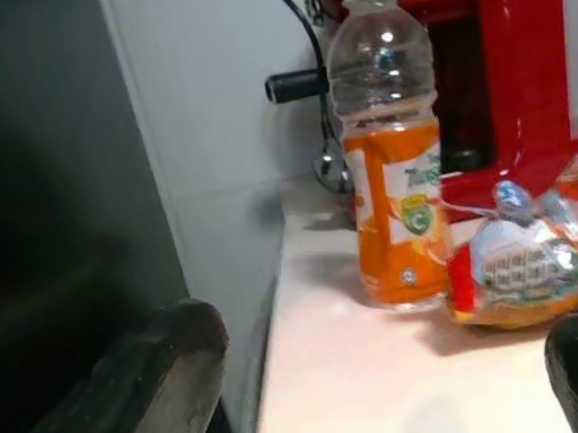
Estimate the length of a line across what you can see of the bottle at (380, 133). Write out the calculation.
Real span ≈ 5.3 cm
Endpoints: (341, 137), (439, 128)
Span in pixels = √((439 - 341)² + (137 - 128)²) = 98 px
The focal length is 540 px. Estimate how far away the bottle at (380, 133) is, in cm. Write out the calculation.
Distance from the camera = focal length · real span / span in pixels = 540 · 5.3 / 98 = 29.2 cm
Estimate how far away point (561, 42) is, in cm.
44.8
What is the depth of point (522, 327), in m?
0.24
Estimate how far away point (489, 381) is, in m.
0.20
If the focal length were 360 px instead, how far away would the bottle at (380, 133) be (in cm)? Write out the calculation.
Distance from the camera = focal length · real span / span in pixels = 360 · 5.3 / 98 = 19.5 cm
